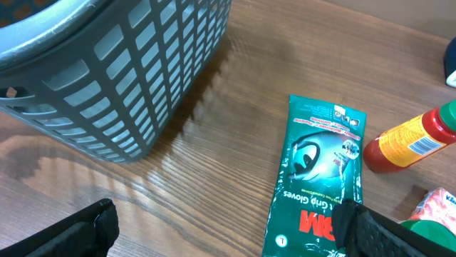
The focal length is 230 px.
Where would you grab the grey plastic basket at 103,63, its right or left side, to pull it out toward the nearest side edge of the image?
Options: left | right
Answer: left
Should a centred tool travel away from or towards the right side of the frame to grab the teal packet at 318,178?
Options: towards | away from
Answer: towards
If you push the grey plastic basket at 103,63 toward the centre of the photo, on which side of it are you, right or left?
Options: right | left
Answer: left
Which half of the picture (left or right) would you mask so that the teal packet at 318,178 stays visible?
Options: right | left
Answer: left
